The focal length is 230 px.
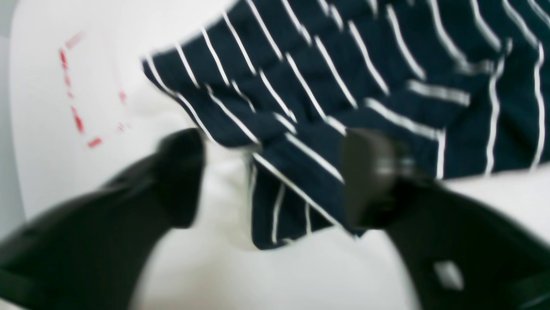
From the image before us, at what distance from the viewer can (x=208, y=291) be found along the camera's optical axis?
223 millimetres

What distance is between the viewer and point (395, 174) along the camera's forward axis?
72 mm

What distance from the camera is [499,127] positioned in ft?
0.533

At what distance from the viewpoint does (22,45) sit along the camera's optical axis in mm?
340

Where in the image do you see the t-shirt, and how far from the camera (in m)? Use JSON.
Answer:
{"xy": [344, 65], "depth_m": 0.196}

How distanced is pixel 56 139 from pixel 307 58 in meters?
0.341

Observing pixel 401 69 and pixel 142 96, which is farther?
pixel 142 96

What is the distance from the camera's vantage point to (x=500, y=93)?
165 millimetres

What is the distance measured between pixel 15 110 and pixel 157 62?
0.270 m

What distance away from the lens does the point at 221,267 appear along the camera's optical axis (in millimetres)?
220

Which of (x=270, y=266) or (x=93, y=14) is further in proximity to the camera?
(x=93, y=14)

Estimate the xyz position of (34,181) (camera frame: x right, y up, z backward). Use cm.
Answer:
(-34.0, -3.3, -31.8)

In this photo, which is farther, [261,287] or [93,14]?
[93,14]

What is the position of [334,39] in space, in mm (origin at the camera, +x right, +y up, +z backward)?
(47, 100, -198)

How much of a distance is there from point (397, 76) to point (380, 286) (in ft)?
0.536

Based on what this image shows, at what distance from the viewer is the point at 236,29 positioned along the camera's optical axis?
0.738 feet

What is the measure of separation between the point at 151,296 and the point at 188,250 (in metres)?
0.071

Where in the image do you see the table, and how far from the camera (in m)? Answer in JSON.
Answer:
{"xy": [300, 276], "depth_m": 0.197}

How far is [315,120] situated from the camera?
20.5 centimetres
